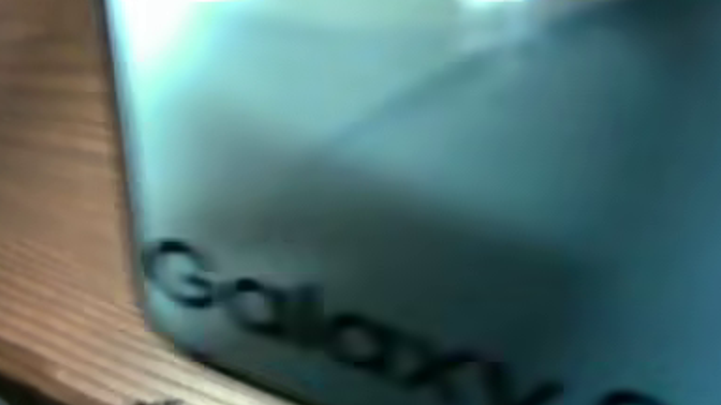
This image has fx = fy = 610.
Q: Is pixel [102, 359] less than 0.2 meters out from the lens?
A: No.
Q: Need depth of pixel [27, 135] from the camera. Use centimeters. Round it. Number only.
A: 34
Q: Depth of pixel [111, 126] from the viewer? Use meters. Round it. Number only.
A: 0.33
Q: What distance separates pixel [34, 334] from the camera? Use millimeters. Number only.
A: 347
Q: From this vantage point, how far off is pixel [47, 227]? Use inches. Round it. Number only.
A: 13
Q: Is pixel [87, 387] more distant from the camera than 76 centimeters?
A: No.
